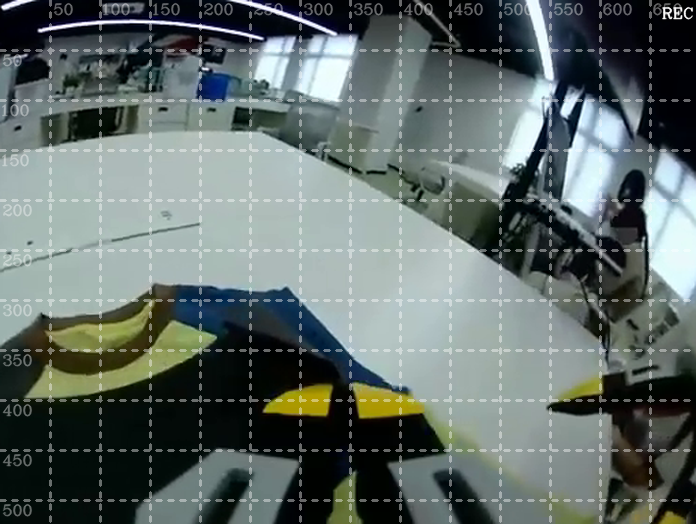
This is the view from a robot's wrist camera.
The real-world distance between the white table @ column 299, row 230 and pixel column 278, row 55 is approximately 695.9 cm.
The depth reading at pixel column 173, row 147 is 58.0 cm.
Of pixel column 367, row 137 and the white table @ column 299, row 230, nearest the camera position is the white table @ column 299, row 230.
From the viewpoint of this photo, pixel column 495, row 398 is 22.5 cm away.
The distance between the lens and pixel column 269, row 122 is 296.6 cm.
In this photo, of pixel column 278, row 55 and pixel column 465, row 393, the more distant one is pixel column 278, row 55.
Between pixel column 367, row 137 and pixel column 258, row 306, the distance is 393.8 cm.
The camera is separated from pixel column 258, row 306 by 24.0 cm.
